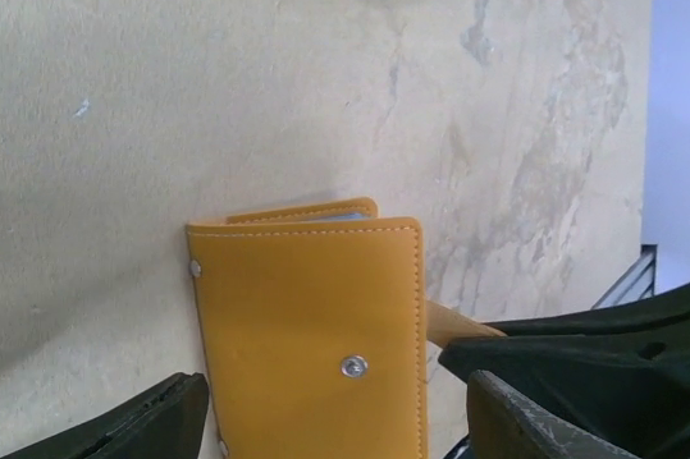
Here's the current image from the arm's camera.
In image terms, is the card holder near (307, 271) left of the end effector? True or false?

true

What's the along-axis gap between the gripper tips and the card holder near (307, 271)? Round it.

5 centimeters

